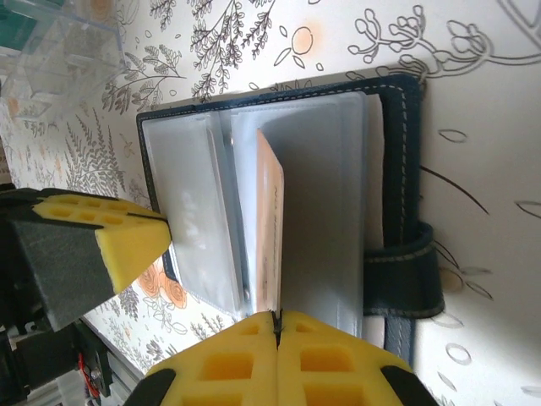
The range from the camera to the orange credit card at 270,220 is 9.9 cm.
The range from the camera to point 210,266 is 16.3 cm.
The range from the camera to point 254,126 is 12.2 cm.
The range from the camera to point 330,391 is 5.8 cm.
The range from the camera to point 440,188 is 9.1 cm.
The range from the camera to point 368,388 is 5.7 cm.
